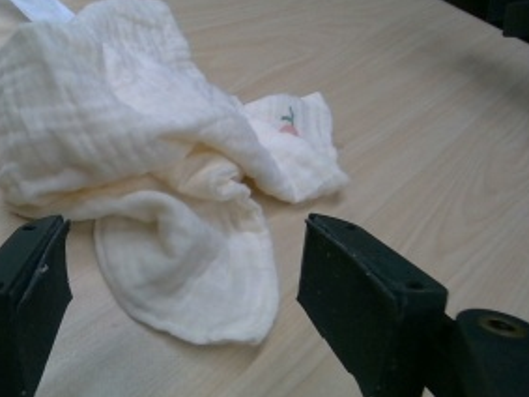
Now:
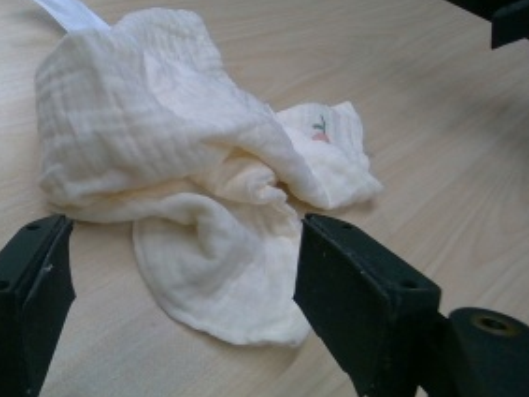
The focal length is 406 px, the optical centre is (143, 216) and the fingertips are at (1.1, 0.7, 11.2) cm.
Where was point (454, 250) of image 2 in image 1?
[419, 241]
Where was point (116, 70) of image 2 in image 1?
[70, 64]
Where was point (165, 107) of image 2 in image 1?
[122, 102]
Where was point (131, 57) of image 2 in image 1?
[88, 50]
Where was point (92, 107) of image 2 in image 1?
[45, 104]
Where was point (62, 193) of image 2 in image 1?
[18, 193]
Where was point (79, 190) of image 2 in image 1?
[35, 189]
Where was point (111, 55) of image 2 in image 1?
[64, 48]
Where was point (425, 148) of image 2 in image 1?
[394, 139]
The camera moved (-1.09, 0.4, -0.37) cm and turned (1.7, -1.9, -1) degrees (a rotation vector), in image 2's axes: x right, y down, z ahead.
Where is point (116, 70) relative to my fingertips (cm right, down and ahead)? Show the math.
Match in image 1: (70, 64)
Lens distortion: small
Without the rotation = (70, 64) rotated by (-1.7, 1.9, 1) degrees = (87, 77)
Parallax in x = 87 − 116 = -29 px
Pixels from centre = 87 − 143 = -56 px
Depth = (focal length × move right − pixels from centre × move ahead) / parallax = (406 × (-1.09) − (-56) × (-0.37)) / (-29) = (-442.54 − 20.72) / (-29) = -463.26 / (-29) = 16.0 cm
Right of the camera = (x − centre x) × depth / focal length = (116 − 143) × 16.0 / 406 = -1.1 cm
Down from the camera = (y − centre y) × depth / focal length = (70 − 216) × 16.0 / 406 = -5.8 cm
From the fingertips = (right, down, depth) − fingertips = (-1.1, -5.8, 16.0) − (1.1, 0.7, 11.2) = (-2.2, -6.5, 4.8) cm
Is that point where the fingertips would close? no
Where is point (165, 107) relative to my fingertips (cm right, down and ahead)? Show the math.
Match in image 1: (122, 102)
Lens distortion: small
Without the rotation = (122, 102) rotated by (-1.7, 1.9, 1) degrees = (137, 115)
Parallax in x = 137 − 165 = -28 px
Pixels from centre = 137 − 143 = -6 px
Depth = (focal length × move right − pixels from centre × move ahead) / parallax = (406 × (-1.09) − (-6) × (-0.37)) / (-28) = (-442.54 − 2.22) / (-28) = -444.76 / (-28) = 15.9 cm
Right of the camera = (x − centre x) × depth / focal length = (165 − 143) × 15.9 / 406 = 0.9 cm
Down from the camera = (y − centre y) × depth / focal length = (107 − 216) × 15.9 / 406 = -4.3 cm
From the fingertips = (right, down, depth) − fingertips = (0.9, -4.3, 15.9) − (1.1, 0.7, 11.2) = (-0.2, -5.0, 4.7) cm
Is that point where the fingertips would close? no
